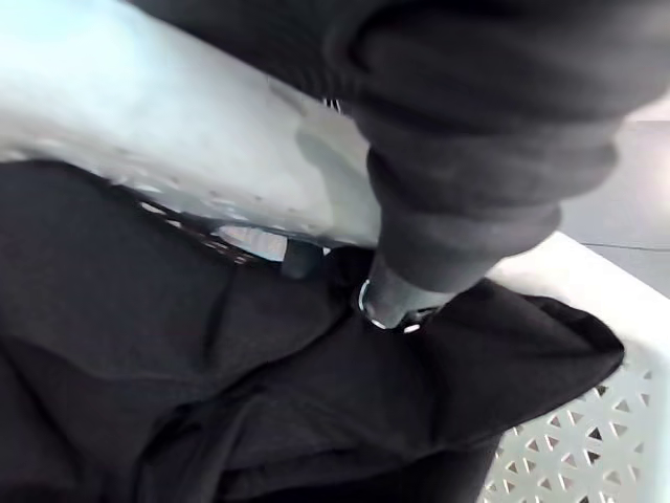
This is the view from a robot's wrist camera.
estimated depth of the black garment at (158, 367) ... 8.9 centimeters
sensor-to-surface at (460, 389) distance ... 10.4 centimeters
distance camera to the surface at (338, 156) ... 7.8 centimeters
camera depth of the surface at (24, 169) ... 8.2 centimeters
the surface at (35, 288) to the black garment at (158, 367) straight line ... 3.8 centimeters
